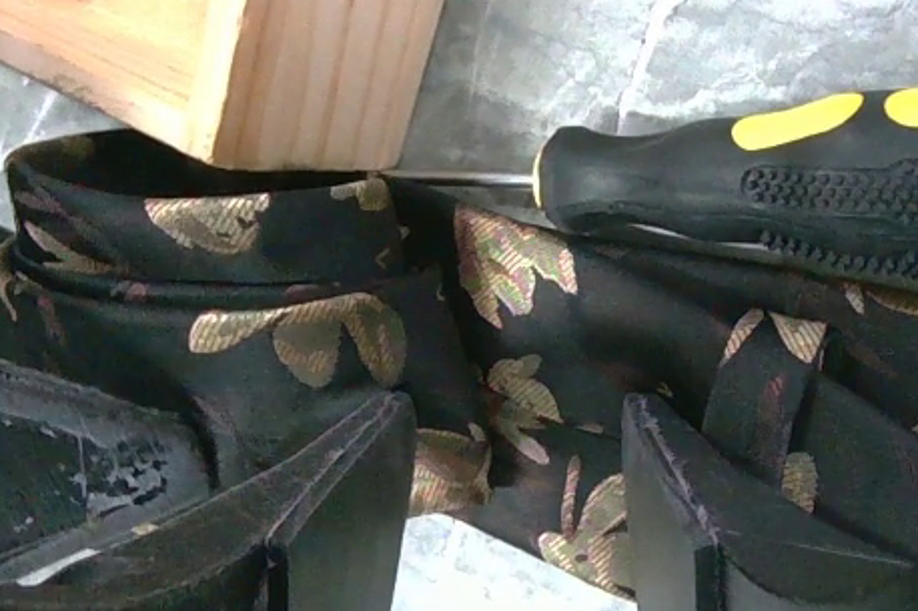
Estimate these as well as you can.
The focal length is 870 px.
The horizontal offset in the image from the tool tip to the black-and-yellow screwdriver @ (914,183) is 5 centimetres to the right.
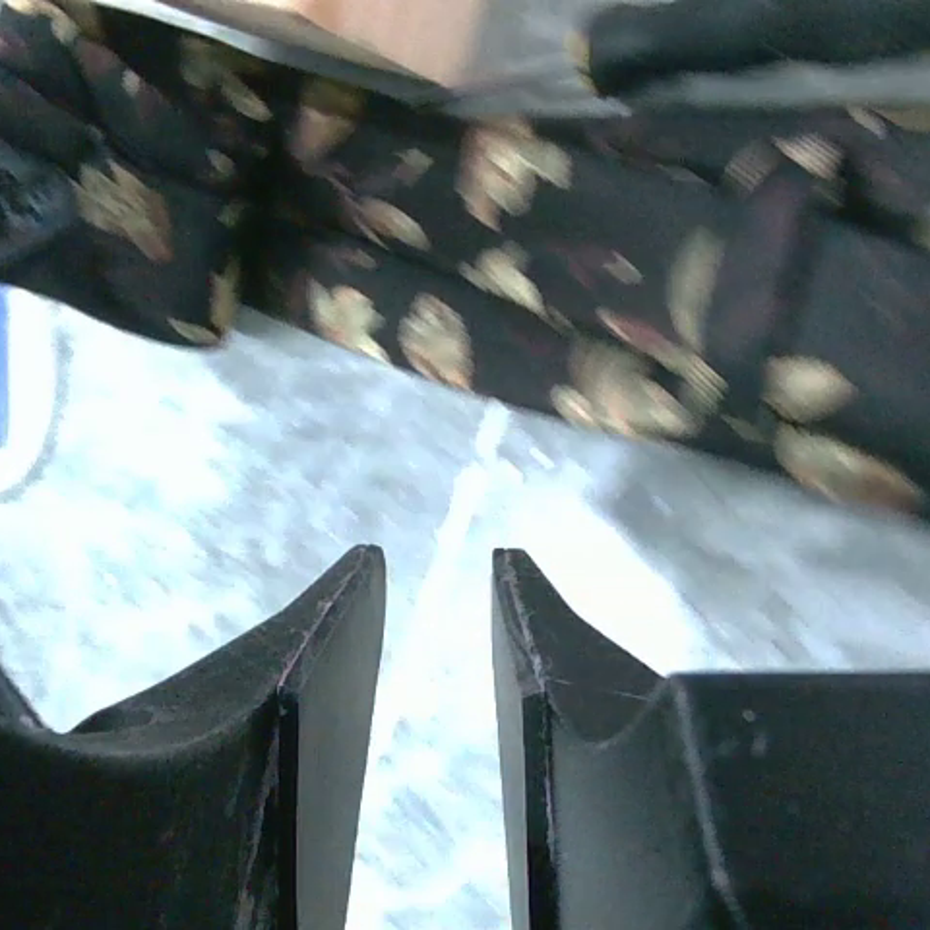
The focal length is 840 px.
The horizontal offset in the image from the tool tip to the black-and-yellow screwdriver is 4 centimetres to the right.
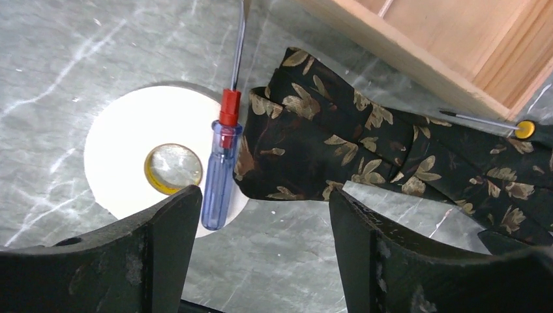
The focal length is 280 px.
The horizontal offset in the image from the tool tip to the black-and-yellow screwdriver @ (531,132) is 21 centimetres to the right.
